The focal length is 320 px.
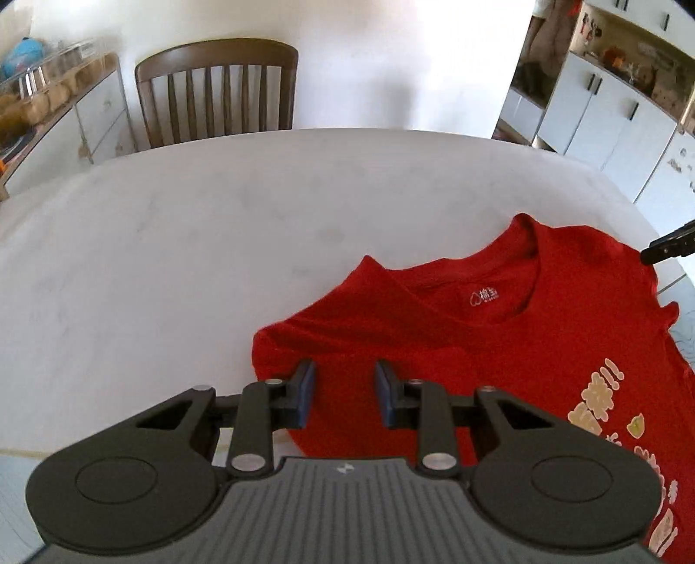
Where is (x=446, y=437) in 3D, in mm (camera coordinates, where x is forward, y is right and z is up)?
(67, 23, -35)

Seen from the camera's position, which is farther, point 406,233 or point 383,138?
point 383,138

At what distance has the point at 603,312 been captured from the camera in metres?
0.22

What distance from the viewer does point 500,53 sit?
30.97 inches

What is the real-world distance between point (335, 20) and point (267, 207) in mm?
719

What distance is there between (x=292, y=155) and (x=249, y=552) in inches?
12.80

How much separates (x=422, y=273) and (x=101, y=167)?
36.1 centimetres

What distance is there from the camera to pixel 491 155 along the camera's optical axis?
0.38m

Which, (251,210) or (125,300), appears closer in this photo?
(125,300)

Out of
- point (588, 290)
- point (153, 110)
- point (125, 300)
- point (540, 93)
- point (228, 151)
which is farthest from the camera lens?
point (540, 93)

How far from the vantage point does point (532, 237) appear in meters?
0.25

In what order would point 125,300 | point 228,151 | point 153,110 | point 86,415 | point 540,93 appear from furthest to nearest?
point 540,93
point 153,110
point 228,151
point 125,300
point 86,415

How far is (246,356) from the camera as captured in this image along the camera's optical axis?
0.586 ft

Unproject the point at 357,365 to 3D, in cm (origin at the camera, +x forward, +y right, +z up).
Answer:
(15.3, 0.5, -3.9)

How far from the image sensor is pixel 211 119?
74.3 centimetres

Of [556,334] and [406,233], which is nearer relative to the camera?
[556,334]

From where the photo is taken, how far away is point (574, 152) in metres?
1.77

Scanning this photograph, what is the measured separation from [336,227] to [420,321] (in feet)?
0.37

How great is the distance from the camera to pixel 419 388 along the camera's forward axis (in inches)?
3.82

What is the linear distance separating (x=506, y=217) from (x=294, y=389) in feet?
0.93

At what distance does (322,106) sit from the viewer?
833 millimetres

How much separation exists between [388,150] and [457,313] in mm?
214

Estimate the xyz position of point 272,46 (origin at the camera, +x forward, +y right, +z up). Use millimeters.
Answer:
(612, -181, 579)
